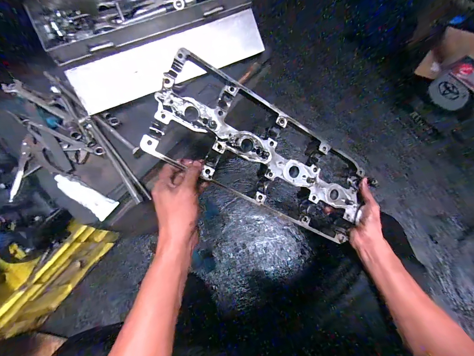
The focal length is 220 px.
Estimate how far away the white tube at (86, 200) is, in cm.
45.5
